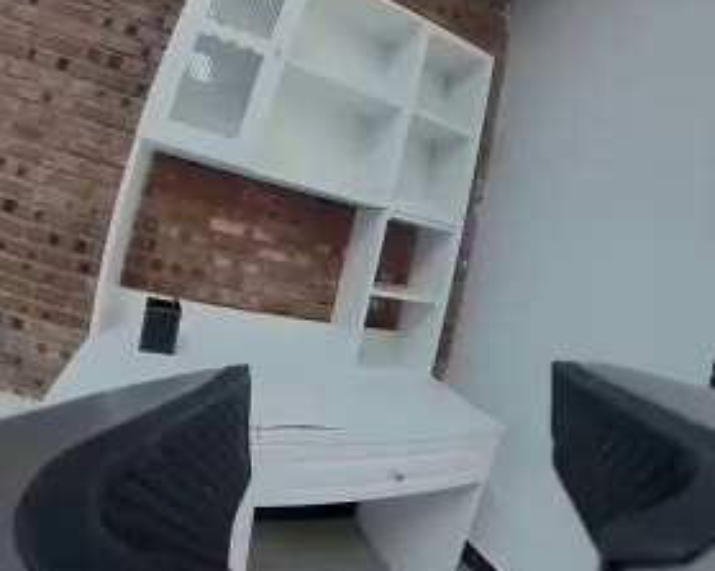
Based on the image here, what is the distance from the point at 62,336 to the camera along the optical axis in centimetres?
118.1

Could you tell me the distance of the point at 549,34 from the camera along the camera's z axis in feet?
4.352

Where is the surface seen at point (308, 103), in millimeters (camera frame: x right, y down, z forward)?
(-181, -612, 1225)

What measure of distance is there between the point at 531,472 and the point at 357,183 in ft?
3.982

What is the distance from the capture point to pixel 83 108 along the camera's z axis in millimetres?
1043

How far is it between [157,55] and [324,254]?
0.910 meters

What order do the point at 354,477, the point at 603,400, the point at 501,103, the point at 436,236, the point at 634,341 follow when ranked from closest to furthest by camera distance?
1. the point at 603,400
2. the point at 354,477
3. the point at 634,341
4. the point at 436,236
5. the point at 501,103

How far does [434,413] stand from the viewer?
1.036 m

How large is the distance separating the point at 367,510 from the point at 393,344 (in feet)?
2.330

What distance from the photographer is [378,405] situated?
1020mm

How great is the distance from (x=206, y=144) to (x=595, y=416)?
102.2cm

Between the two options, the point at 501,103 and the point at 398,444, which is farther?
the point at 501,103

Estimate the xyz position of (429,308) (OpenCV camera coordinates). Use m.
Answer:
(0.248, 0.085, 1.366)

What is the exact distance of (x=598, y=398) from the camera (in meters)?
0.075

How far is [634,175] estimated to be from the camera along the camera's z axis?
1.015 m

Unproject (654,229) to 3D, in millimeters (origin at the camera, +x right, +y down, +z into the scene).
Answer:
(883, -123, 957)

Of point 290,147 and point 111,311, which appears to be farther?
point 290,147

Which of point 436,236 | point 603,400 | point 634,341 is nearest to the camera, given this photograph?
point 603,400

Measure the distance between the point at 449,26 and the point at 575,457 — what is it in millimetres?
1823

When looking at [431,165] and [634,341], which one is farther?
[431,165]

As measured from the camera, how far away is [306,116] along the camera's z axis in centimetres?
123.4

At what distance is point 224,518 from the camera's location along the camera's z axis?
87mm

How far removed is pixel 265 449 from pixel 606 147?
133.4 cm
